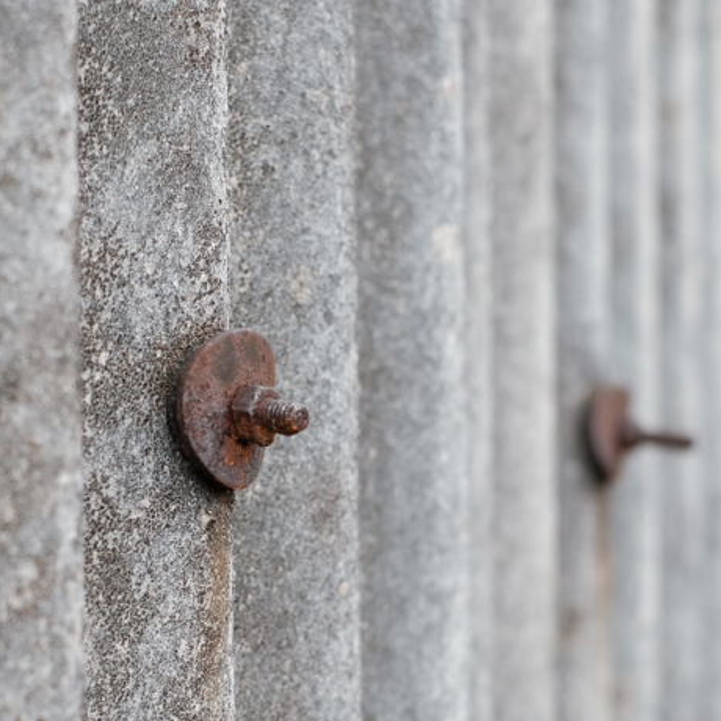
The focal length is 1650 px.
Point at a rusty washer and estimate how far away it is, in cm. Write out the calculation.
Pixel: (232, 408)
Edge pixels: (229, 486), (235, 331)
Size in the image = √((235 − 229)² + (486 − 331)²) = 155 px
Actual size ≈ 3.3 cm
Distance from the camera = focal length × actual size / size in the image = 1650 × 3.3 / 155 = 35.1 cm
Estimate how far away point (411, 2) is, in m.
0.411
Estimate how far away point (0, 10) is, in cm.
29.9
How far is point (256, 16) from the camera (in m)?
0.376
